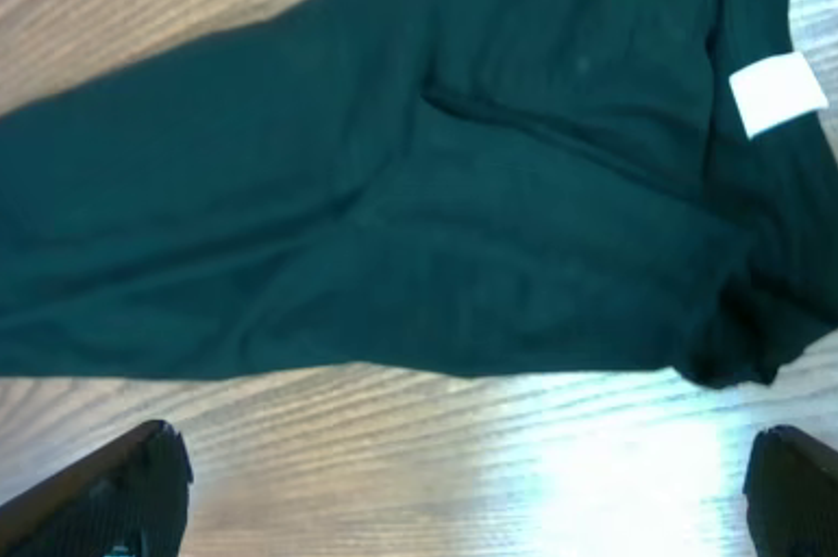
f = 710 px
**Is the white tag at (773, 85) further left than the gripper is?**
No

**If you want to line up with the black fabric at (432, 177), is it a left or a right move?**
Left

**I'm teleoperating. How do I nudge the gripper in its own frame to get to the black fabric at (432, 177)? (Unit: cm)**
Left: 1.7 cm / down: 5.6 cm / forward: 23.7 cm

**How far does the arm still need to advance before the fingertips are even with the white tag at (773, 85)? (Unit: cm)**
About 22.1 cm

